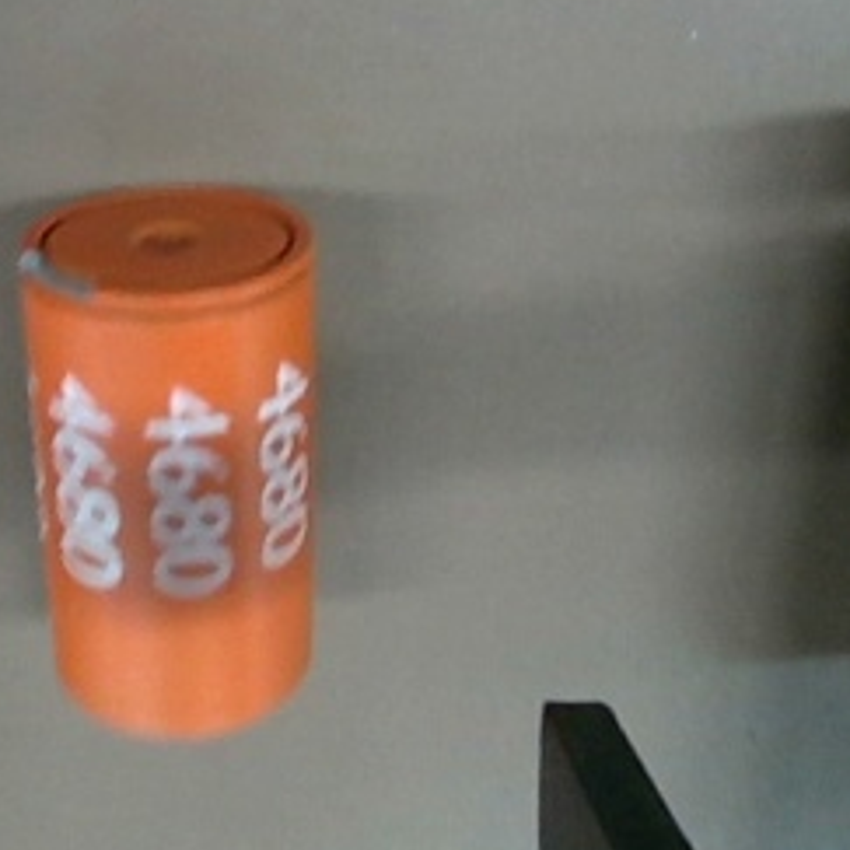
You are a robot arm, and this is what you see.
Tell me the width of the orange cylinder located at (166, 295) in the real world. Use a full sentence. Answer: Width-wise, the orange cylinder located at (166, 295) comes in at 43 millimetres.
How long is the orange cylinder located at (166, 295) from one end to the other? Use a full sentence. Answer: Judging from the image, the orange cylinder located at (166, 295) is about 89 millimetres long.
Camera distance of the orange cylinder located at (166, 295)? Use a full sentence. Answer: The camera's distance to the orange cylinder located at (166, 295) comes out to 192 millimetres.
